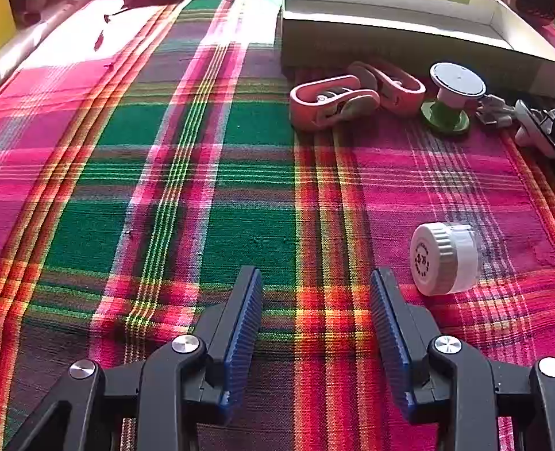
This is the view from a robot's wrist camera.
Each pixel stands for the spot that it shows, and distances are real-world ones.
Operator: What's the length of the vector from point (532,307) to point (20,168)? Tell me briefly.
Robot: They're about 27.7cm apart.
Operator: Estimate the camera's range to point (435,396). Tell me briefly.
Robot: I'd estimate 6.6cm.
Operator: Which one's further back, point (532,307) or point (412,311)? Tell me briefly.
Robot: Looks like point (532,307).
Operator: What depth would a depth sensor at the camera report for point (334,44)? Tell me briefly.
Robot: 20.8cm or so.
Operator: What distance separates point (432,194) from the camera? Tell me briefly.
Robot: Roughly 15.9cm from the viewpoint.
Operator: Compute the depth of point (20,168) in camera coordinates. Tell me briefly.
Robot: Close to 17.1cm.
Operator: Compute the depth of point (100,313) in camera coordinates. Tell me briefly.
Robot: The depth is 12.4cm.
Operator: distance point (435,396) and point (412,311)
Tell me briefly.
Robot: roughly 2.9cm
